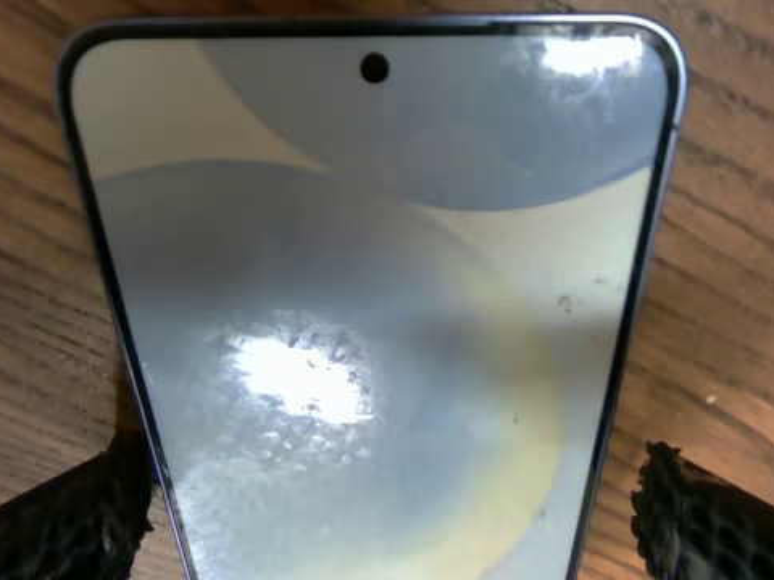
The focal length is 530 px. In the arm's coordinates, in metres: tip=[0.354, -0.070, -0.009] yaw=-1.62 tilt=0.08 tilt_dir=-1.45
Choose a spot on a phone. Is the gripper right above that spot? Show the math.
Phone: at (373, 184)
Spot straight below the gripper: (392, 475)
Offset right in the image ~ -0.003 m
Offset up in the image ~ 0.054 m
Image right, in the arm's axes = (cos(yaw), sin(yaw)) = (cos(-1.62), sin(-1.62)) = (-0.049, -0.999)
Image up, in the arm's axes = (-sin(yaw), cos(yaw)) = (0.999, -0.049)
Move = offset right * image right + offset up * image up = -0.003 * (-0.049, -0.999) + 0.054 * (0.999, -0.049) = (0.054, 0.000) m
Goal = tip + move = (0.354, -0.070) + (0.054, 0.000) = (0.408, -0.070) m
Distance to move = sqrt(0.054**2 + 0.000**2) = 0.054 m
Lined up (within 0.02 m)? 0.054 >= 0.02, so no
